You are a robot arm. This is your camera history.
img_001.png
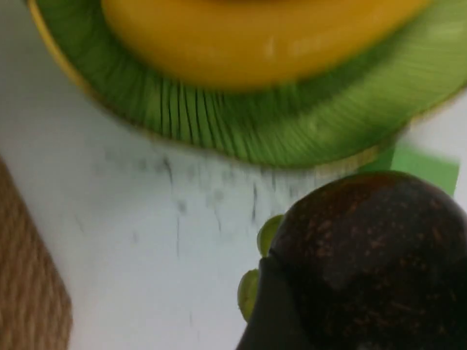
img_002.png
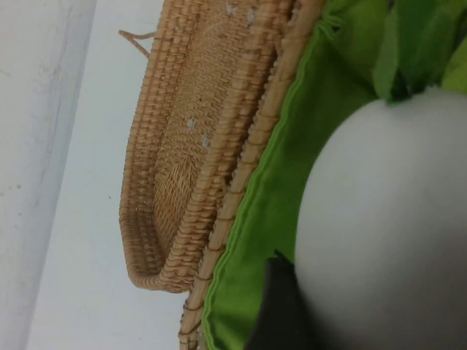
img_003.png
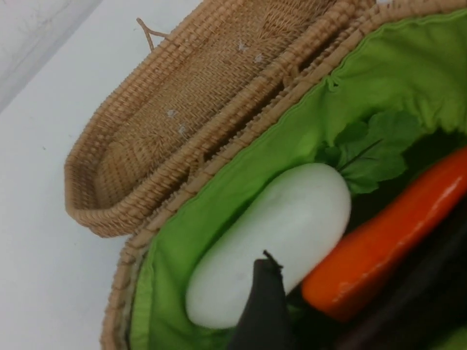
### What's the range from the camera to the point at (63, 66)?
It's roughly 505 millimetres from the lens.

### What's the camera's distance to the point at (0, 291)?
The depth is 429 millimetres.

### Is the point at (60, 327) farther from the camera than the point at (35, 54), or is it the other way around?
The point at (35, 54) is the more distant one.

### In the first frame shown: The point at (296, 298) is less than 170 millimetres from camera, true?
yep

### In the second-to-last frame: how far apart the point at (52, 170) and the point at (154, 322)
That's roughly 231 millimetres.

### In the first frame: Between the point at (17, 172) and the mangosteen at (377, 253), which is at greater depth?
The point at (17, 172) is the more distant one.

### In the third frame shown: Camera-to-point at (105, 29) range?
498 millimetres from the camera.

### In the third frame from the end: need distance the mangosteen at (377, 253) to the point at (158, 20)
Somewhere around 145 millimetres.

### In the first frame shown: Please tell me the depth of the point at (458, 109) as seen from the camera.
The camera is 264 millimetres from the point at (458, 109).

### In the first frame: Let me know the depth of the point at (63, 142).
It's about 220 millimetres away.

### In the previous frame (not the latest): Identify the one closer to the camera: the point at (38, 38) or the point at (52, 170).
The point at (38, 38), it seems.

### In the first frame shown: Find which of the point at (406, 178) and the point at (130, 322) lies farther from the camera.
The point at (130, 322) is more distant.

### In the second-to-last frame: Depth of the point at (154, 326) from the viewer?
That's 406 millimetres.

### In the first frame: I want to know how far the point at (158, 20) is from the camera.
The point at (158, 20) sits about 196 millimetres away.

